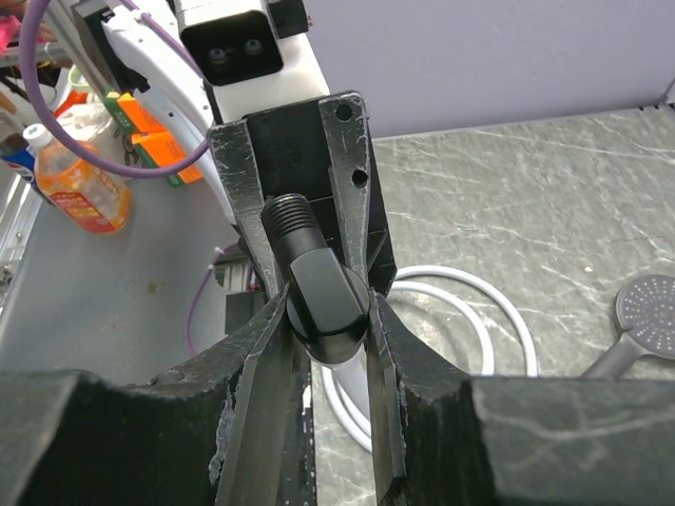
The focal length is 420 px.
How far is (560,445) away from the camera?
0.030 metres

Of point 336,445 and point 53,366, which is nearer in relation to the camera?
point 336,445

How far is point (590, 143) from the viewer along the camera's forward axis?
0.764 m

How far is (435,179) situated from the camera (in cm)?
74.6

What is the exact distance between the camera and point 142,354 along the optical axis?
611 mm

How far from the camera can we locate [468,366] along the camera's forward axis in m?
0.569

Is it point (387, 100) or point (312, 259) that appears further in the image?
point (387, 100)

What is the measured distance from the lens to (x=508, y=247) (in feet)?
2.171

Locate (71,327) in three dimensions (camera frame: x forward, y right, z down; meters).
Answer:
(0.643, -0.430, 0.120)

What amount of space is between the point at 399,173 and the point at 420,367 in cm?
70.4

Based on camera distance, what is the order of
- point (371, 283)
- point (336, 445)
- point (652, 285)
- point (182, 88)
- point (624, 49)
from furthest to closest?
1. point (624, 49)
2. point (652, 285)
3. point (336, 445)
4. point (182, 88)
5. point (371, 283)

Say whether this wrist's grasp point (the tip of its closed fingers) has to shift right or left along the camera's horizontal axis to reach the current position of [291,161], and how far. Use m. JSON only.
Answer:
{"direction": "left", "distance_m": 0.022}

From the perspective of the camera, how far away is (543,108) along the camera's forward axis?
82.5 centimetres

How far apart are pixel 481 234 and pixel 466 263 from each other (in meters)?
0.061

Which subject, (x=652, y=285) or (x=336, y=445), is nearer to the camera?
(x=336, y=445)

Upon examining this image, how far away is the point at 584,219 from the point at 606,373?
0.262m

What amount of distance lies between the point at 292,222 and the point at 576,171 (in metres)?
0.737

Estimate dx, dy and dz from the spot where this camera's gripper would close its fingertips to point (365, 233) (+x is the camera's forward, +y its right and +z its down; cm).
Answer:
(4.5, 1.5, -2.7)

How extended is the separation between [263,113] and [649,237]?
691 millimetres

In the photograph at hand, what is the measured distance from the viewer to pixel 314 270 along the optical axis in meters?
0.136

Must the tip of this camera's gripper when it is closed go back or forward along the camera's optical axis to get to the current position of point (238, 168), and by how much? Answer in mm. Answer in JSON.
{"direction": "forward", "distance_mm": 54}

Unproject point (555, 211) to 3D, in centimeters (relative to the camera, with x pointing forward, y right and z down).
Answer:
(69.1, 35.2, -6.6)

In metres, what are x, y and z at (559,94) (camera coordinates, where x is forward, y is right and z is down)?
(0.801, 0.418, -0.305)

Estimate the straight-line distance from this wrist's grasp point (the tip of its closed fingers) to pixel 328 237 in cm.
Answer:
8.7

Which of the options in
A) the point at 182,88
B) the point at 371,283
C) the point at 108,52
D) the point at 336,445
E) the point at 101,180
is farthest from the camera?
the point at 101,180

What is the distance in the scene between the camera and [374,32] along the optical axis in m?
0.661
